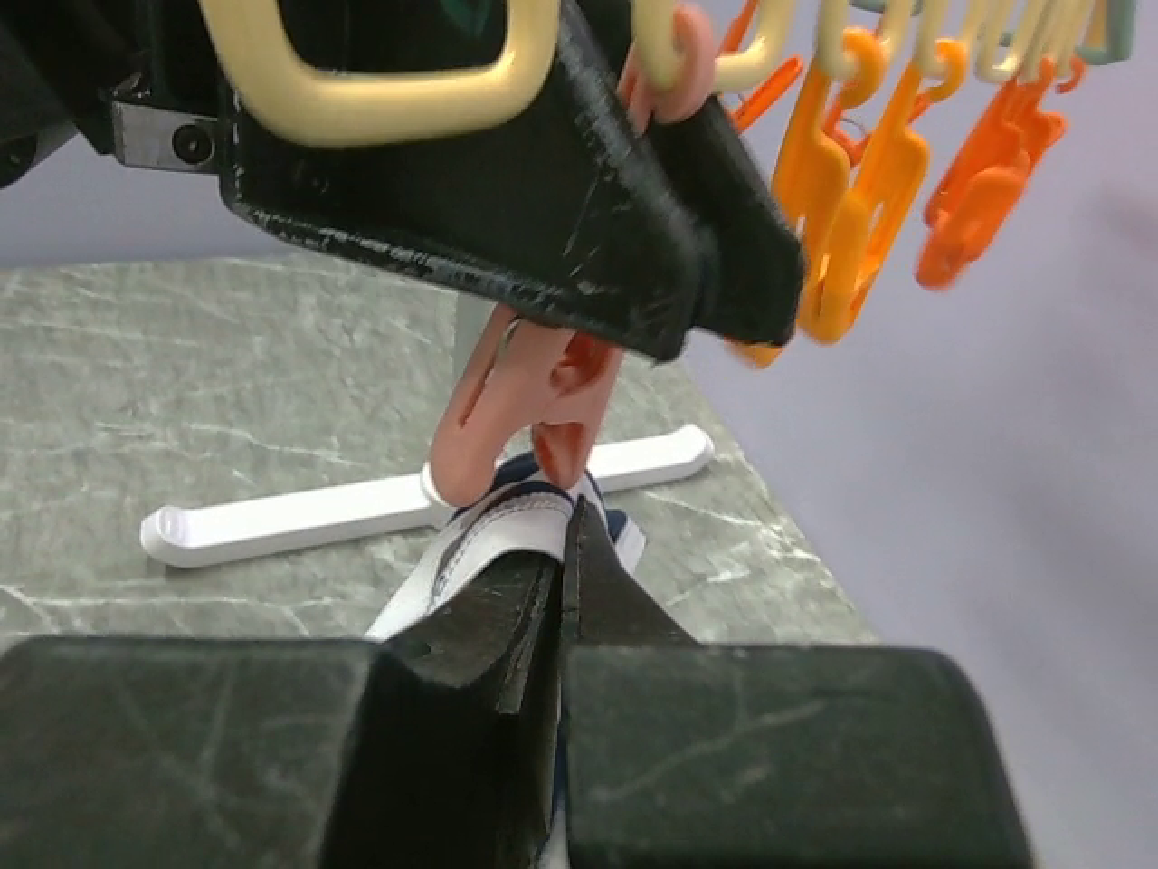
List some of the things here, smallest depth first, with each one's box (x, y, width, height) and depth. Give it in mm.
1. yellow plastic chain hanger: [631, 0, 165, 92], 85 mm
2. white plastic bar: [139, 425, 576, 143], 432 mm

